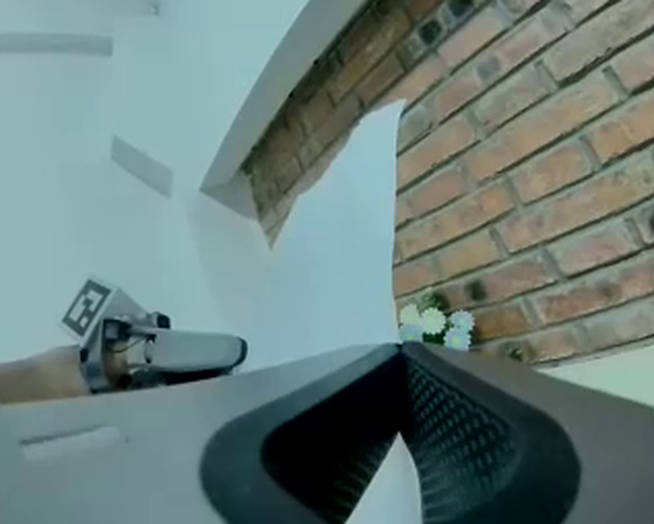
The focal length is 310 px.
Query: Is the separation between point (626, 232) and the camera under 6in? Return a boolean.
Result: false
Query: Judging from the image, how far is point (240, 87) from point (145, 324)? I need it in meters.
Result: 0.503
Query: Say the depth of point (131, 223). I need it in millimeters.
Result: 890
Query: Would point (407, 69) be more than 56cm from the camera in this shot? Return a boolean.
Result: false
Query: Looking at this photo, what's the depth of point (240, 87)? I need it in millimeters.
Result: 589
